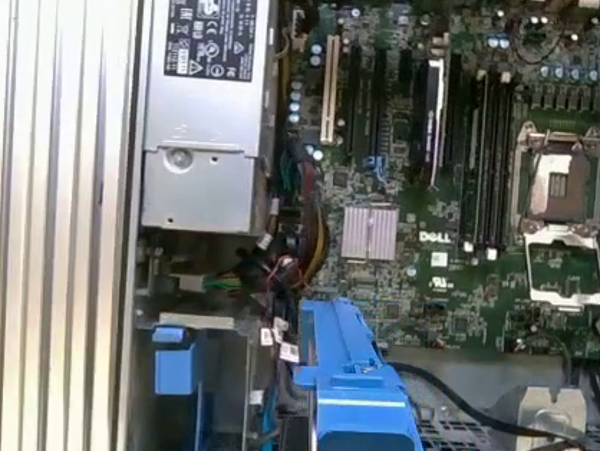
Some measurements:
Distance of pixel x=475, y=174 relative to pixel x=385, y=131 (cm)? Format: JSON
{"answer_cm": 8.4}
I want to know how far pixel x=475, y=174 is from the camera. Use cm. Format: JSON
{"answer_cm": 48.1}
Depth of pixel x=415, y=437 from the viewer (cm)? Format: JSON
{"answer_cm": 11.3}
